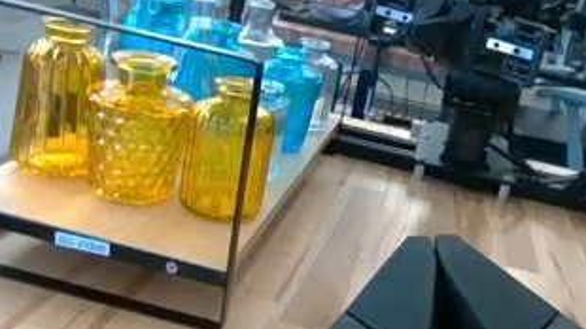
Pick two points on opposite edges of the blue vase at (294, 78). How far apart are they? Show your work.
Real size: about 8.4 cm
Edge pixels: (287, 48), (306, 131)
Size in pixels = sqrt((306 - 287)^2 + (131 - 48)^2) = 85 px
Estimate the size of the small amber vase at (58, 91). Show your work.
Real size: about 11.1 cm
Edge pixels: (46, 172), (70, 21)
Size in pixels = sqrt((70 - 46)^2 + (172 - 21)^2) = 153 px
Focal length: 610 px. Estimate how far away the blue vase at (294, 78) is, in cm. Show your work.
Depth = focal length * real size / size in pixels = 610 * 8.4 / 85 = 60.3 cm
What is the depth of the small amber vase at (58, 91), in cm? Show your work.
Depth = focal length * real size / size in pixels = 610 * 11.1 / 153 = 44.3 cm
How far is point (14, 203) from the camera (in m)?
0.402
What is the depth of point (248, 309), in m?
0.427
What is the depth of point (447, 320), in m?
0.085
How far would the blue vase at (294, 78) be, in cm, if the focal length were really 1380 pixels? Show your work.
Depth = focal length * real size / size in pixels = 1380 * 8.4 / 85 = 136.4 cm
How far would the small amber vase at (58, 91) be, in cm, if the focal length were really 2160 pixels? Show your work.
Depth = focal length * real size / size in pixels = 2160 * 11.1 / 153 = 156.7 cm
